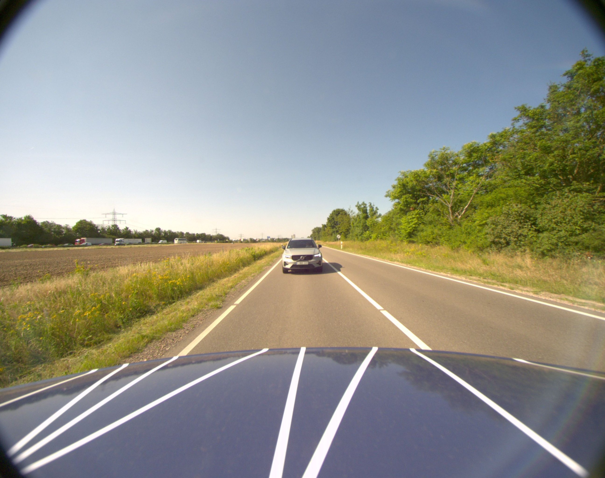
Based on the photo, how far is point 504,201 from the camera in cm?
1228

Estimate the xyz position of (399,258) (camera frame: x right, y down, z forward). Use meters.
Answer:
(6.82, 1.25, 15.19)

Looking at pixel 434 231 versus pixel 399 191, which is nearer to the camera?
pixel 434 231

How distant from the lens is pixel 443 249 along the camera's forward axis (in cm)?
1390

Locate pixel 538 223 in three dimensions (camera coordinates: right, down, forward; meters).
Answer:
(9.54, -0.73, 8.64)

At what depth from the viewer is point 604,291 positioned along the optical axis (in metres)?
5.52

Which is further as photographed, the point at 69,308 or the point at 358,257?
the point at 358,257

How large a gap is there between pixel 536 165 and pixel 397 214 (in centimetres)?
1388

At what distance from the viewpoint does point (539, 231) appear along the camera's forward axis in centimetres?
820

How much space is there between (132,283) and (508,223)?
14.5 meters

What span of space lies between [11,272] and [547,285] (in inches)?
922

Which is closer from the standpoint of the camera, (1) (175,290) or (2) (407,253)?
(1) (175,290)

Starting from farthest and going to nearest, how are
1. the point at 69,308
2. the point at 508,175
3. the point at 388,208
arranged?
the point at 388,208, the point at 508,175, the point at 69,308

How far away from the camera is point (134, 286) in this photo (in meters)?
6.11

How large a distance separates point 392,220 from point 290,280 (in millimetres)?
18619

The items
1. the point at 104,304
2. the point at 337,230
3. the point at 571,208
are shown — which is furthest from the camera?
the point at 337,230

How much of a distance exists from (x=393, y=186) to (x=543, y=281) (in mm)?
19198

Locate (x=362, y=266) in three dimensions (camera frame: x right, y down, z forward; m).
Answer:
(3.35, 1.44, 12.08)

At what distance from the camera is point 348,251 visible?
26100mm

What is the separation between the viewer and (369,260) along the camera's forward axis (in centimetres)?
1500

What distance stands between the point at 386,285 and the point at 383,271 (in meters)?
3.19

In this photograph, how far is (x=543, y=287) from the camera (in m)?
6.30

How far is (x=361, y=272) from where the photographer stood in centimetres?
1022
